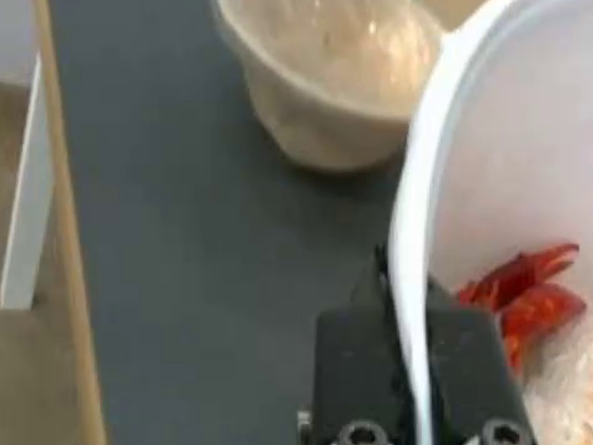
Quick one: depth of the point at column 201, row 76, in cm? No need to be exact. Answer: 49 centimeters
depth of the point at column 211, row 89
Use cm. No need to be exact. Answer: 49 centimeters
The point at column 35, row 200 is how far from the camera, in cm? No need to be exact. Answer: 101 centimeters
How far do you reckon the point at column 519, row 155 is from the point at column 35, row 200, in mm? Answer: 947 millimeters
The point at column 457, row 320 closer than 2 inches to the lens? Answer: Nope
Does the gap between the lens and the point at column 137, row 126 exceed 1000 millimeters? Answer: Nope
